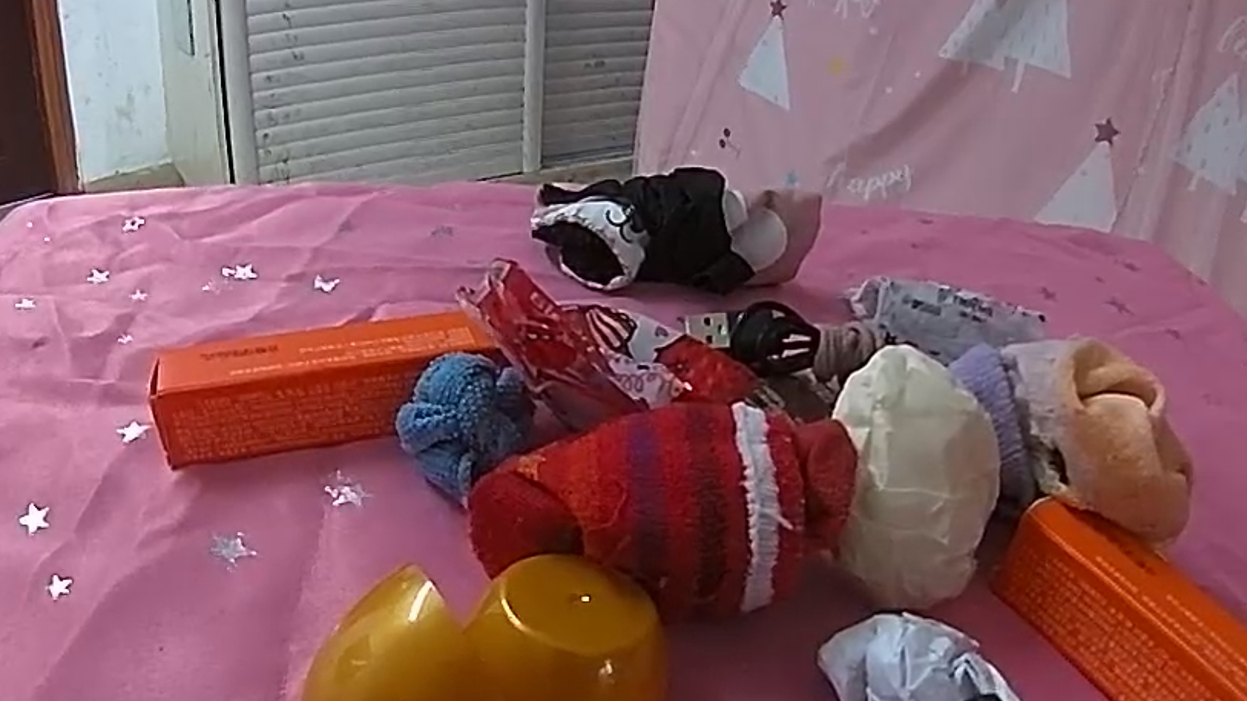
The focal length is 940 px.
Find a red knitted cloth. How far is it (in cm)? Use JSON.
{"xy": [706, 503], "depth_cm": 17.3}
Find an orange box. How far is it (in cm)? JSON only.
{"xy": [1184, 669], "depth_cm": 16.4}
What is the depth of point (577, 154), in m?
2.356
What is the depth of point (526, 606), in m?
0.168
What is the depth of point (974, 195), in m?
1.216
